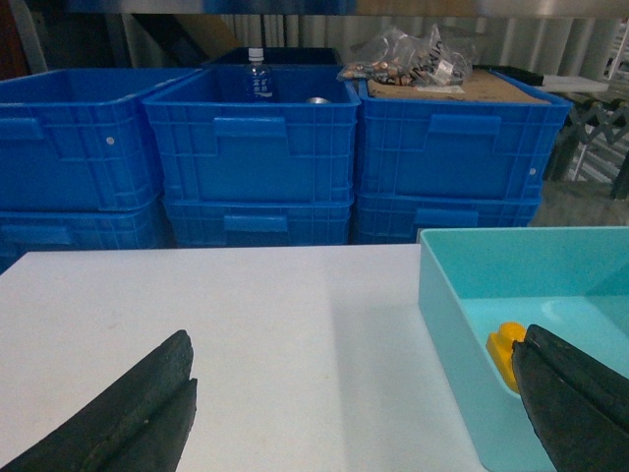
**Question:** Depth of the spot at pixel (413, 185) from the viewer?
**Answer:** Roughly 66.1 cm from the viewpoint.

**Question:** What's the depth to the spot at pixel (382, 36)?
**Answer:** About 76.2 cm from the camera.

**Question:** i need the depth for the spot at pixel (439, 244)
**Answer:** 46.6 cm.

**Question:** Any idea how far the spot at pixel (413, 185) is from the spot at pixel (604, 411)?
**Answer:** Best guess: 60.8 cm.

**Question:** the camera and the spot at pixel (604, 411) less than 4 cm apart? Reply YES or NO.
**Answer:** NO

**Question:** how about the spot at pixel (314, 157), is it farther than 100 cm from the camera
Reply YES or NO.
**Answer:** NO

